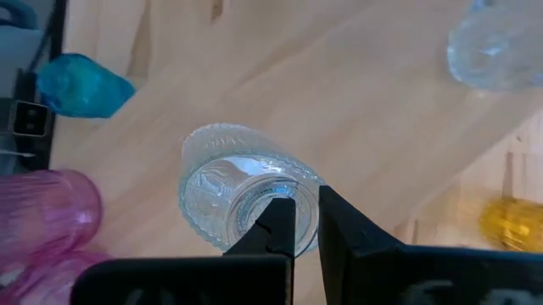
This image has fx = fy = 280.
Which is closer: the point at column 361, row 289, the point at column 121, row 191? Of the point at column 361, row 289 and the point at column 121, row 191, the lower depth value goes to the point at column 361, row 289.
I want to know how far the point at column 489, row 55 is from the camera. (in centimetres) The depth at the point at column 489, row 55 is 15.0cm.
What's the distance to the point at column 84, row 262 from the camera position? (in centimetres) The estimated depth of the point at column 84, row 262 from the camera is 18.6cm.
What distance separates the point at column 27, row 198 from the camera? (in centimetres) The point at column 27, row 198 has a depth from the camera of 16.7cm.
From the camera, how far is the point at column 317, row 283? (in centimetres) From the viewpoint of this photo, the point at column 317, row 283 is 19.3cm away.
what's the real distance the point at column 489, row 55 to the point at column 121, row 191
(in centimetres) The 3D distance between the point at column 489, row 55 and the point at column 121, row 191 comes to 26.0cm.
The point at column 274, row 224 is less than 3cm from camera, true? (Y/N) N
